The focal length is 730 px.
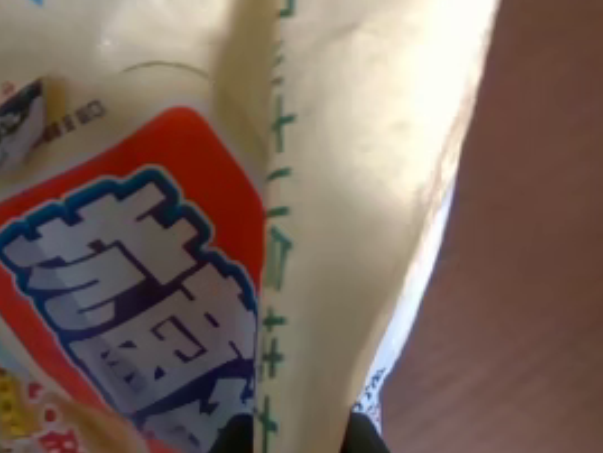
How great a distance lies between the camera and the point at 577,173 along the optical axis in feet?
0.622

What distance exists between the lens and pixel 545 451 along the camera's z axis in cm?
18.5

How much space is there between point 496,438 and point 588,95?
0.300ft

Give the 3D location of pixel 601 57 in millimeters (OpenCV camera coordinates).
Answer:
(80, -45, 194)

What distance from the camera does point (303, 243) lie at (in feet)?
0.222

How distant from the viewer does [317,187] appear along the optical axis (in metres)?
0.068

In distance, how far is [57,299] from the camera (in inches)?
3.54

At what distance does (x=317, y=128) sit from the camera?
69 mm

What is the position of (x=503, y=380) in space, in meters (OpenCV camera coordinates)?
(0.049, 0.038, 0.181)

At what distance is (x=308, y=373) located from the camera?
0.066 meters

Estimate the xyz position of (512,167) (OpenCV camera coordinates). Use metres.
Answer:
(0.053, -0.015, 0.183)

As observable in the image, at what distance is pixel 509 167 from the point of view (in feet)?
0.601

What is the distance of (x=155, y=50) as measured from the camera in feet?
0.262

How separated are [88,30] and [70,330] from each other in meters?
0.037

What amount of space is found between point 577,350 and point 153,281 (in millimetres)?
137
